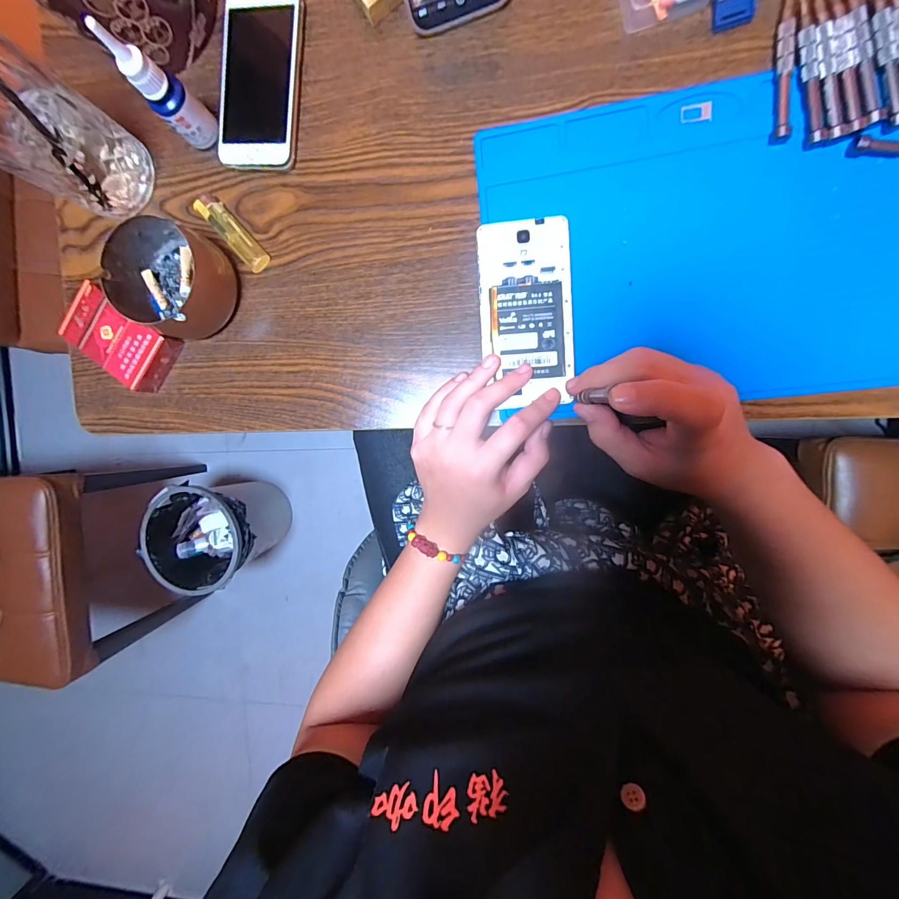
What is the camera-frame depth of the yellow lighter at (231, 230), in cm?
33.5
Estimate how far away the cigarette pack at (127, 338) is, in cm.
34.9
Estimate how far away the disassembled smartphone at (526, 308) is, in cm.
30.4
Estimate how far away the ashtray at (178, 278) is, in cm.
32.5
